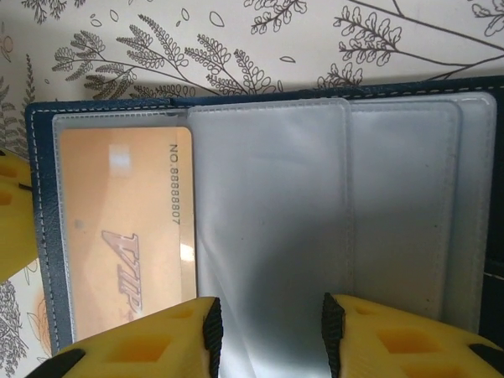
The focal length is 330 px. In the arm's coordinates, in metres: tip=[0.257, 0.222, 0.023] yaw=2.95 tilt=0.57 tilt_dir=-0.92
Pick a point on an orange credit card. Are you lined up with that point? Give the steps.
Orange credit card: at (127, 185)
Spot straight below the gripper: (279, 305)
Offset right in the picture: about -0.050 m
Offset up in the picture: about 0.035 m
Picture right, in the arm's axes = (cos(yaw), sin(yaw)) = (cos(2.95), sin(2.95)) = (-0.982, 0.190)
Picture up, in the arm's axes = (-sin(yaw), cos(yaw)) = (-0.190, -0.982)
Move = offset right * picture right + offset up * picture up = -0.050 * (-0.982, 0.190) + 0.035 * (-0.190, -0.982) = (0.042, -0.044) m
Target = tip + move = (0.257, 0.222) + (0.042, -0.044) = (0.299, 0.178) m
Length of the move = sqrt(0.042^2 + (-0.044)^2) = 0.061 m
Lined up (within 0.02 m)? 0.061 >= 0.02, so no
